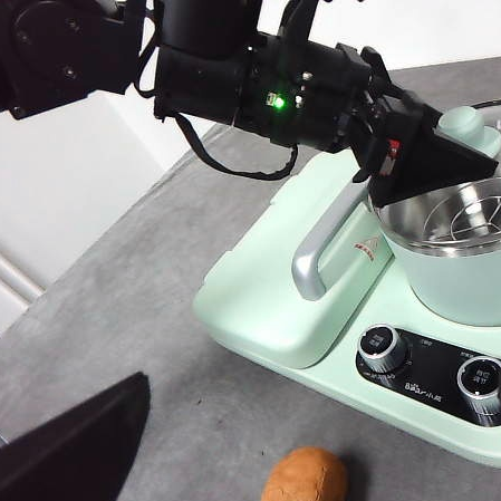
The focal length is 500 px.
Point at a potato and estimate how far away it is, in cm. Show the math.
Position in the image: (300, 492)
Opposite edges: (262, 490), (346, 490)
Size in the image = 346 - 262 = 84 px
True size ≈ 6.4 cm
Distance = focal length × true size / size in the image = 500 × 6.4 / 84 = 38.1 cm
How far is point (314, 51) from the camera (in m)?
0.291
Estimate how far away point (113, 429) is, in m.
0.104
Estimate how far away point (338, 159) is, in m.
0.572
